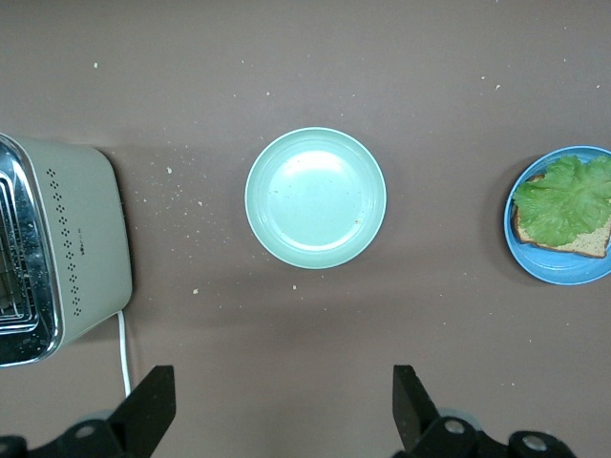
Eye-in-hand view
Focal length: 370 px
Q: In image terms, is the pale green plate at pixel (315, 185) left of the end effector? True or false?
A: False.
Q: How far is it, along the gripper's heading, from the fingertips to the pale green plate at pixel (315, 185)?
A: 37.5 cm or so.
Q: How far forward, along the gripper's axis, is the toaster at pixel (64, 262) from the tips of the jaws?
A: Close to 23.2 cm.
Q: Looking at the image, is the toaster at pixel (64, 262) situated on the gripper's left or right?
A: Confirmed: left.
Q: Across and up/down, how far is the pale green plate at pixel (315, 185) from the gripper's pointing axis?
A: It's 2.0 cm to the right and 9.8 cm up in the gripper's frame.
